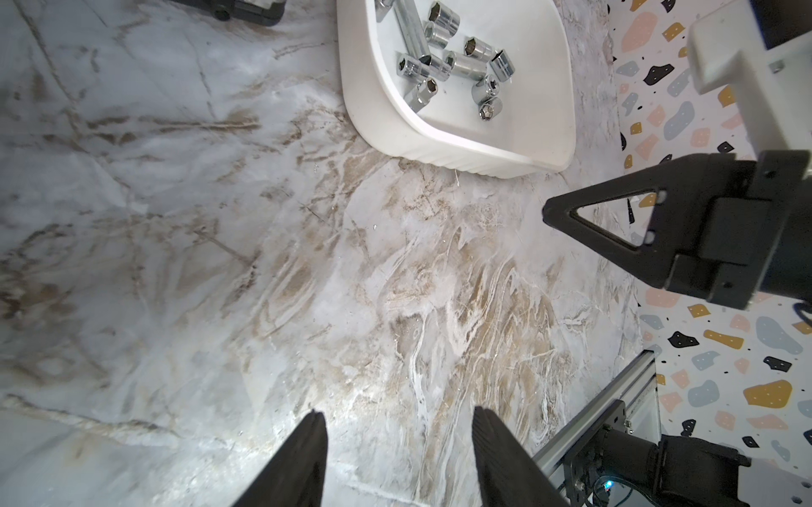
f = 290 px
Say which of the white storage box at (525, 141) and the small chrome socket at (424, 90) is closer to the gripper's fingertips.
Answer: small chrome socket
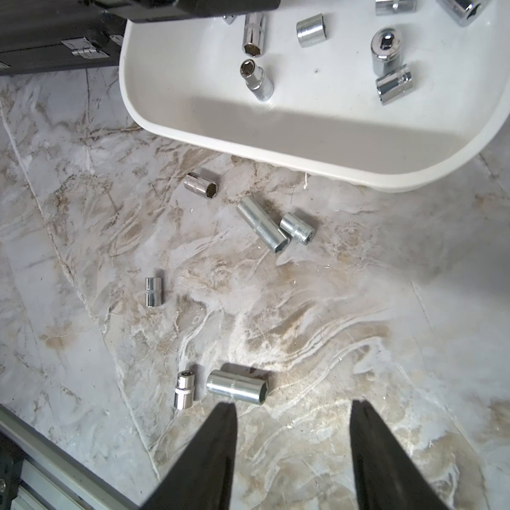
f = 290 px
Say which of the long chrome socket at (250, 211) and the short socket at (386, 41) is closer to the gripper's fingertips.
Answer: long chrome socket
